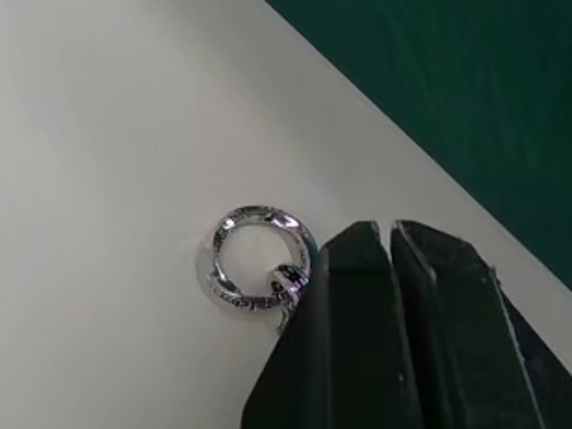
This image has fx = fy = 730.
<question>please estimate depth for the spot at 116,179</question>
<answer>0.141 m</answer>
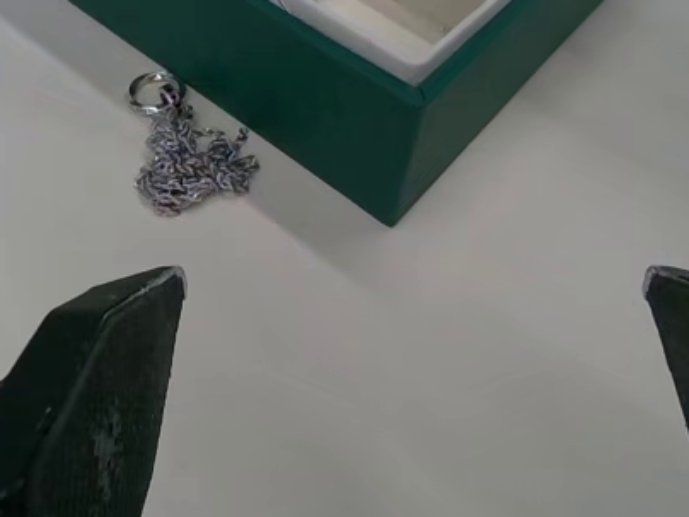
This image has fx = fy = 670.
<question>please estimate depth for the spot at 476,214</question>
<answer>0.217 m</answer>
